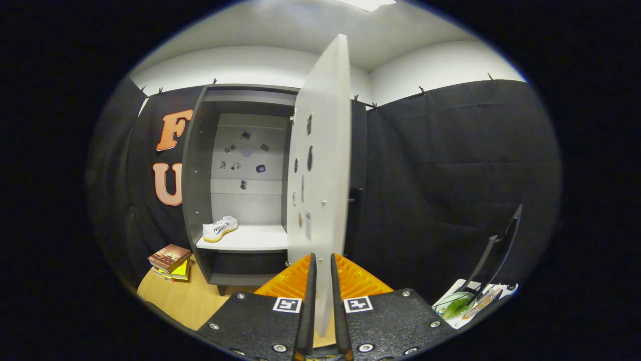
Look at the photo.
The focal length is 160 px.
does the white shelf located at x=255, y=240 exceed 100cm in distance from the camera

no

Is the white shoe located at x=221, y=227 at less than 30cm from the camera?

no

Is the distance from the camera to the grey shoe cabinet located at x=196, y=165 greater than the distance to the surface at x=454, y=211?

no

What's the length of the vector from the grey shoe cabinet located at x=196, y=165 to the white shoe located at x=221, y=227?

about 26.6cm

